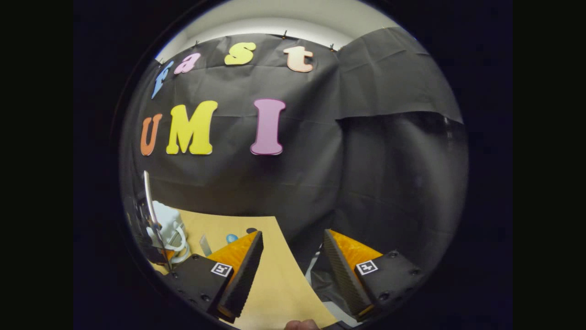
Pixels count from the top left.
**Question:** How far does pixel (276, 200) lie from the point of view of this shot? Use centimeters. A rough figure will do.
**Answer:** From the lens, pixel (276, 200) is about 86 centimeters away.

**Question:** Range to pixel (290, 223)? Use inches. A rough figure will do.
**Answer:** Pixel (290, 223) appears at a camera distance of 36 inches.

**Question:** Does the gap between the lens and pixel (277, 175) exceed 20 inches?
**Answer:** yes

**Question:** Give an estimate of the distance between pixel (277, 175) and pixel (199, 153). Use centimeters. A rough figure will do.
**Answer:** From pixel (277, 175) to pixel (199, 153) it is 46 centimeters.

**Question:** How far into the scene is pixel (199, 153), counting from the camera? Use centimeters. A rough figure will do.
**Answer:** The range from the camera to pixel (199, 153) is 69 centimeters.

